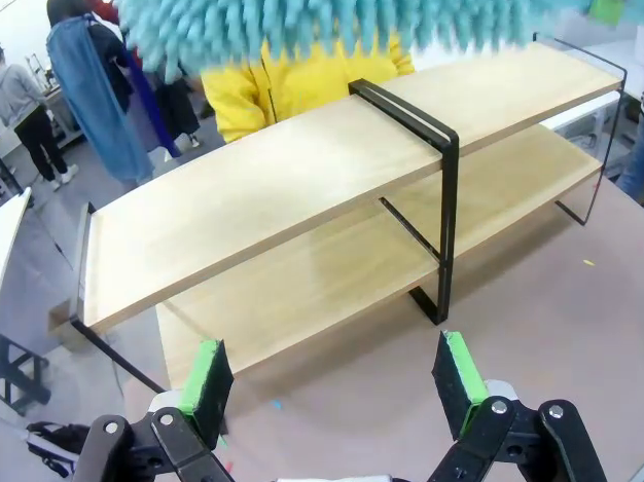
**Please identify which of the duster at (334, 24) and the surface at (43, 378) is nearest the camera.**
Between the surface at (43, 378) and the duster at (334, 24), the nearer to the camera turns out to be the duster at (334, 24).

**Determine whether the surface at (407, 180) or the surface at (271, 430) is closer to the camera.**
Of the surface at (407, 180) and the surface at (271, 430), the shallower in depth is the surface at (407, 180).

**So how far away from us is the surface at (72, 456) in this picture in centimetres?**
The camera sees the surface at (72, 456) at a depth of 118 cm.

**Estimate the distance from the camera to the surface at (390, 93). [centimetres]**
From the viewpoint of this photo, the surface at (390, 93) is 44 cm away.

**How far does the surface at (579, 272) lie from the point of view of this shot in centimetres?**
The image puts the surface at (579, 272) at a depth of 59 cm.

**Give an estimate of the distance between the surface at (579, 272) and the duster at (334, 24). [centimetres]**
The real-world distance between the surface at (579, 272) and the duster at (334, 24) is approximately 65 cm.

